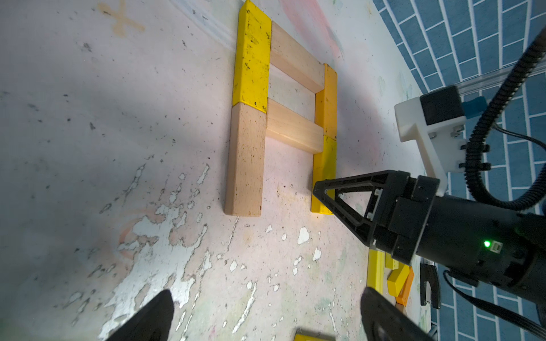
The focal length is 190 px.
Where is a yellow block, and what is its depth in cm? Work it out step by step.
Pixel: (251, 79)
Edge pixels: (235, 55), (269, 57)
Size in pixels = sqrt((269 - 235)^2 + (57 - 55)^2) = 34 px
Actual size ≈ 3.3 cm
Distance = focal length * actual size / size in pixels = 190 * 3.3 / 34 = 18.4 cm
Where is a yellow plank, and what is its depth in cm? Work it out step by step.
Pixel: (327, 97)
Edge pixels: (326, 64), (326, 135)
Size in pixels = 135 - 64 = 71 px
Actual size ≈ 8.9 cm
Distance = focal length * actual size / size in pixels = 190 * 8.9 / 71 = 23.8 cm
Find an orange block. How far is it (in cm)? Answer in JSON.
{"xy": [402, 297], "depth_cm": 39.1}
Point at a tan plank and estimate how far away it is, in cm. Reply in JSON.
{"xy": [291, 58], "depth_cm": 20.4}
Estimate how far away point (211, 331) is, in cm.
14.8
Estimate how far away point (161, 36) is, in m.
0.136
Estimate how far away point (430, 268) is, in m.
0.523
